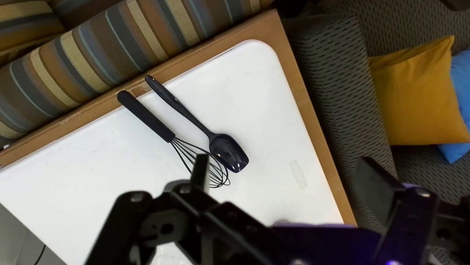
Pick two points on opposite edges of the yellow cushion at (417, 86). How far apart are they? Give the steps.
Real size ≈ 25.9 cm
Edges: (411, 48), (427, 144)
Size in the image = √((427 - 411)² + (144 - 48)²) = 97 px
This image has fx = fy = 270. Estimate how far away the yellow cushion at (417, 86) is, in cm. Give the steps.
Distance from the camera = focal length × real size / size in the image = 270 × 25.9 / 97 = 72.1 cm
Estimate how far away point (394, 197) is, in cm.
12.4
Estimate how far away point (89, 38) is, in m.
0.497
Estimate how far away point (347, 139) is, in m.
0.633
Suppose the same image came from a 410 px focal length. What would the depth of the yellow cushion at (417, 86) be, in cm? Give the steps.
Distance from the camera = focal length × real size / size in the image = 410 × 25.9 / 97 = 109.5 cm
